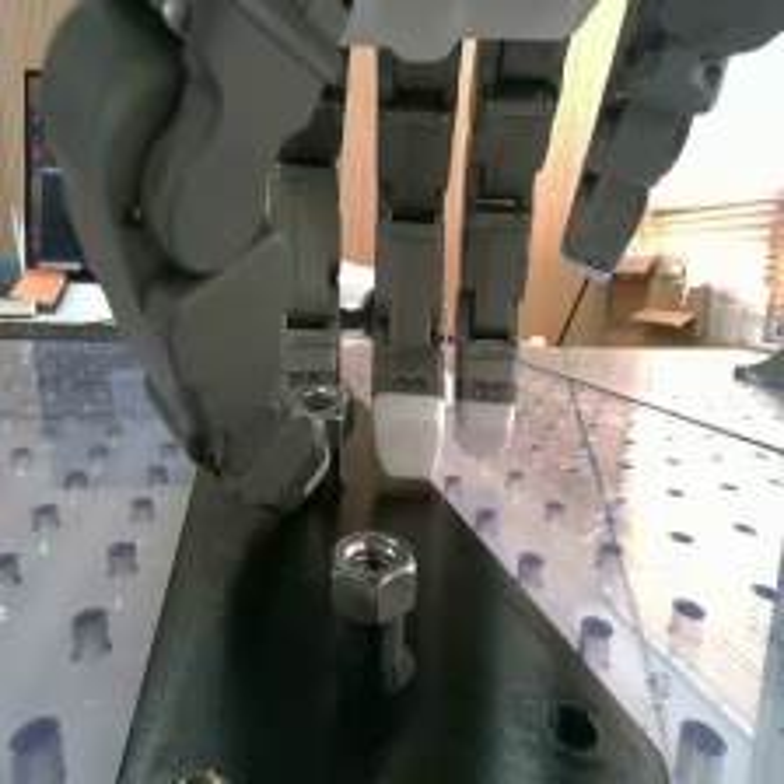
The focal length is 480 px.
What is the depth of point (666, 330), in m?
2.929
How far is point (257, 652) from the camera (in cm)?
7.8
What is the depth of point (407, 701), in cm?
7.0
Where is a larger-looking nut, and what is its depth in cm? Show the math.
Position in the image: (372, 575)
Endpoints: (334, 579), (414, 579)
Size in the image = 414 − 334 = 80 px
True size ≈ 1.2 cm
Distance from the camera = focal length × true size ÷ size in the image = 480 × 1.2 ÷ 80 = 7.2 cm
